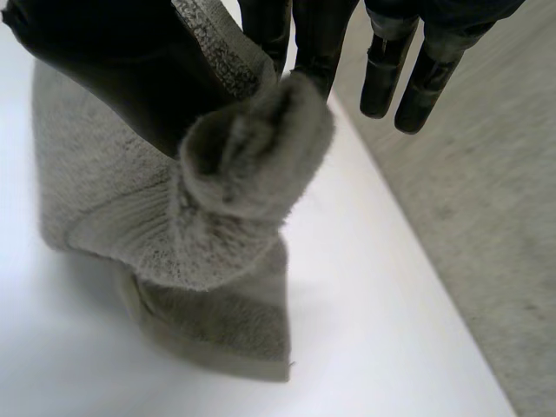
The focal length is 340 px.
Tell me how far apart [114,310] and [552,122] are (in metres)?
0.673

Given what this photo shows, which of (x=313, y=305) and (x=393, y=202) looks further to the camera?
(x=393, y=202)

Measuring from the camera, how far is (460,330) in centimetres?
57.9

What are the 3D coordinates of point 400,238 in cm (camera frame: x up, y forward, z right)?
(-6.0, 63.0, 23.2)

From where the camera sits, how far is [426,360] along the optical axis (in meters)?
0.450

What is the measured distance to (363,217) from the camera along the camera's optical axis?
572mm

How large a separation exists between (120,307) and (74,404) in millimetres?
61

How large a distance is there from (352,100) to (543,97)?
14.93 inches

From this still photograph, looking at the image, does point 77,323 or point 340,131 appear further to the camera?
point 340,131

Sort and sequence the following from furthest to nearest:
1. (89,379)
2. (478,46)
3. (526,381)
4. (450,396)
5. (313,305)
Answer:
(478,46) → (526,381) → (450,396) → (313,305) → (89,379)

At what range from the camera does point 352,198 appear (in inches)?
23.02

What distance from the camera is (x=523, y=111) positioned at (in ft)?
1.894

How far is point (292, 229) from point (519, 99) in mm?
482

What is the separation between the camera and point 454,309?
2.011 ft

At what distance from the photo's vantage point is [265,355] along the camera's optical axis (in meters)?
0.281

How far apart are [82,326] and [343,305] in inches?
10.81

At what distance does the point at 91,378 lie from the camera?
20.2cm

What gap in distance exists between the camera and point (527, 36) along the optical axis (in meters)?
0.583

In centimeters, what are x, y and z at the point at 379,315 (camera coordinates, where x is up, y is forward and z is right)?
(-14.0, 43.4, 13.3)

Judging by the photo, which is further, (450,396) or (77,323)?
(450,396)

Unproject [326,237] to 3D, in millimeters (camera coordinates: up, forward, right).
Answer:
(-43, 458, 68)

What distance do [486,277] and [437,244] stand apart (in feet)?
0.328

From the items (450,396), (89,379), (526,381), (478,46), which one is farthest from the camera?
(478,46)
